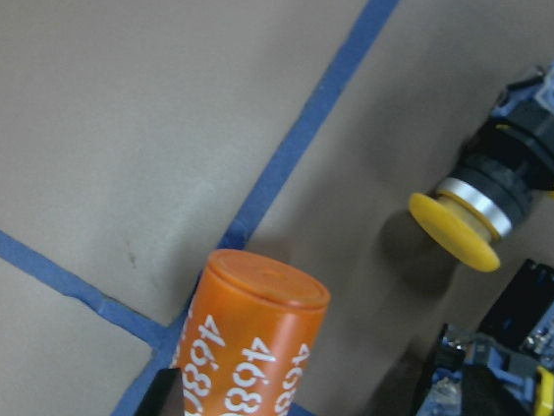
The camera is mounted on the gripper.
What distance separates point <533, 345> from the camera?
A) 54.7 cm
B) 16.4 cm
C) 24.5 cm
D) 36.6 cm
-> B
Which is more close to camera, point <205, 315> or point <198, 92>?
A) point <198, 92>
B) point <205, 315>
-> B
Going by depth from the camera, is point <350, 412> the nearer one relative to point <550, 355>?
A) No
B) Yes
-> A
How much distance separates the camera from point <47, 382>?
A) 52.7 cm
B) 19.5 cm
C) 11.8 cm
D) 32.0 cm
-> B
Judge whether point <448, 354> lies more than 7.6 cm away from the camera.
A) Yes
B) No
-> A
